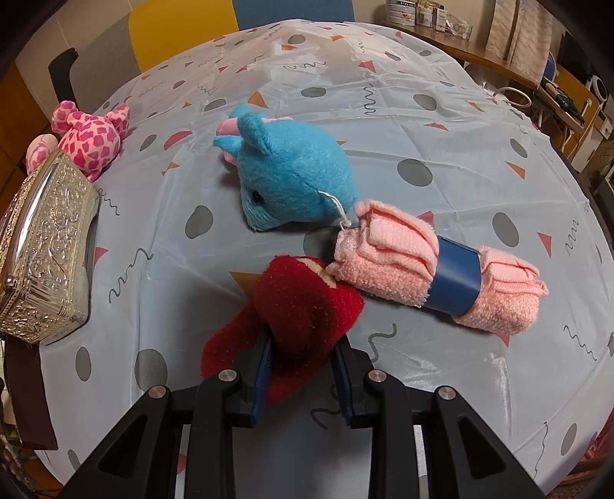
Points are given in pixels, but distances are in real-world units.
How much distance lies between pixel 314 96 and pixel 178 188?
7.24 inches

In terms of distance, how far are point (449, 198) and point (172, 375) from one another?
0.236 m

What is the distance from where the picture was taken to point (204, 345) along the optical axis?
13.1 centimetres

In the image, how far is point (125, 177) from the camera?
0.689ft

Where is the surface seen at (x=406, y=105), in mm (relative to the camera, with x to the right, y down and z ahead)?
(119, -185, 201)

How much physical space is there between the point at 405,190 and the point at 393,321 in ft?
0.327

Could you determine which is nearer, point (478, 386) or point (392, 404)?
point (392, 404)

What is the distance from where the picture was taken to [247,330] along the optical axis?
0.115 meters

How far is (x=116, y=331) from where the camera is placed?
13.7 centimetres

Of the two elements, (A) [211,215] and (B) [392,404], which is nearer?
(B) [392,404]

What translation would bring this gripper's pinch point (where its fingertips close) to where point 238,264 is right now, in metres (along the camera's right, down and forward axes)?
(-0.042, -0.039, 0.022)

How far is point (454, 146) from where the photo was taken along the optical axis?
0.570 ft

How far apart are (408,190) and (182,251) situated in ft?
0.580

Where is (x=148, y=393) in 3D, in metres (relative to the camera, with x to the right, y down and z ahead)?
(-0.054, 0.044, 0.062)

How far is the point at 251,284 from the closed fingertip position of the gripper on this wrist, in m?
0.044

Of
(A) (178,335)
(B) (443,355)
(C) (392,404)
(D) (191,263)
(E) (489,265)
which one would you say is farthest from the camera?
(D) (191,263)

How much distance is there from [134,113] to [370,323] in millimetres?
570

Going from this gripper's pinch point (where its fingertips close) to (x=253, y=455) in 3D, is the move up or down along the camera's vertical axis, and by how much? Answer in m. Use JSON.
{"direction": "down", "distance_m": 0.068}

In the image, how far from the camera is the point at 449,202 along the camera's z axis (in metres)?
0.152

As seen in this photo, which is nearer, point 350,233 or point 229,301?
point 350,233

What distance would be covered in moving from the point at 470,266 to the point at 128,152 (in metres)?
0.390

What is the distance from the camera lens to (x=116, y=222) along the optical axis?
7.19 inches

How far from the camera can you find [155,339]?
0.134m

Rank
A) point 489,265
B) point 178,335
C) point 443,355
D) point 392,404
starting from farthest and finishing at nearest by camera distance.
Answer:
1. point 178,335
2. point 443,355
3. point 489,265
4. point 392,404

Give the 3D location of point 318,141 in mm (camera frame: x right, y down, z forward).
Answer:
(9, -65, 108)

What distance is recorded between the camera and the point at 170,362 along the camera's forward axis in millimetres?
127

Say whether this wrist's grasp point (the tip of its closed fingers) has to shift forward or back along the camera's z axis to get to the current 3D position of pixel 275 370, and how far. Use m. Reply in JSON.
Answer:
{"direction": "back", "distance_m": 0.028}
